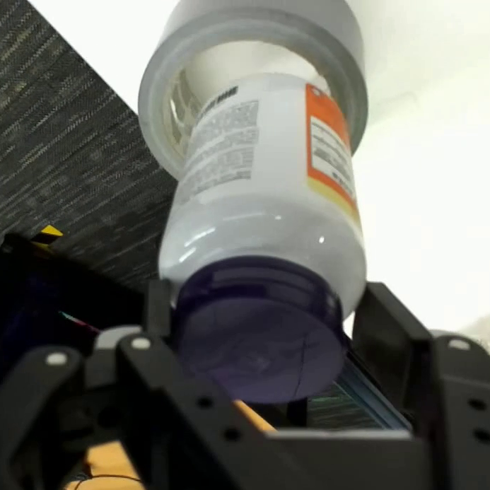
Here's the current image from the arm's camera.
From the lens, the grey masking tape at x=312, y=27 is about 20.1 centimetres away.
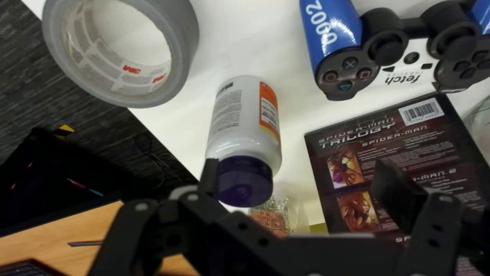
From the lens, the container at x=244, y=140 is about 20.6 centimetres away.
